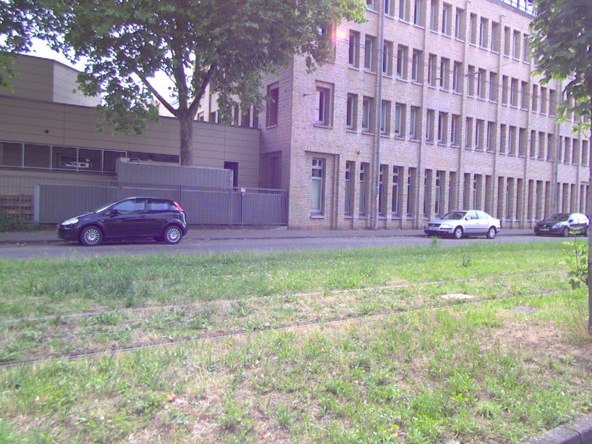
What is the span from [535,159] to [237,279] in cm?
3389

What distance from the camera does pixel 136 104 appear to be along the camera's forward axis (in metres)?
15.0

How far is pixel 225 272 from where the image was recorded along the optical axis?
8.04m

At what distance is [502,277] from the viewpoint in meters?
9.22

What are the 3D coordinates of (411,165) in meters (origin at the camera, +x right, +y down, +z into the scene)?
(7.00, -3.31, 27.74)

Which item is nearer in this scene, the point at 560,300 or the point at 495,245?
the point at 560,300

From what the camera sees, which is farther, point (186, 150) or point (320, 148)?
point (320, 148)

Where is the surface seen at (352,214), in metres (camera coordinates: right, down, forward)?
(3.08, -0.38, 25.14)

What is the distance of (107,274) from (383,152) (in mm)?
21454

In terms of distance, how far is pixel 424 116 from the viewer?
28.6 metres

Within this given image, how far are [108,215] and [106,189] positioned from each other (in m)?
4.67

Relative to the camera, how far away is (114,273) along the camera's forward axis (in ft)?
24.9

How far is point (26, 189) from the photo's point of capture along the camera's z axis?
18.8 meters

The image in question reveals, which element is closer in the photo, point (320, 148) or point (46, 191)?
point (46, 191)

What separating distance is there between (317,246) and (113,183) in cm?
956

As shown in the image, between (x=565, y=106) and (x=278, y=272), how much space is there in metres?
5.15

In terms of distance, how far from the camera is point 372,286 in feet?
25.0

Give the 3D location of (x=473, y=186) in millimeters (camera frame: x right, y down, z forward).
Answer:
(12114, -2352, 31561)

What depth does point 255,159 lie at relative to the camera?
81.8 feet

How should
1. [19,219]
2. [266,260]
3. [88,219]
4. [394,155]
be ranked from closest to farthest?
[266,260] < [88,219] < [19,219] < [394,155]

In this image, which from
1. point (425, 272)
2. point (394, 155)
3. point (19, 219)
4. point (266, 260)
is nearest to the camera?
point (425, 272)

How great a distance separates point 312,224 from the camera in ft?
78.2

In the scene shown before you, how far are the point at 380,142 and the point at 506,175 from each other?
42.7 feet
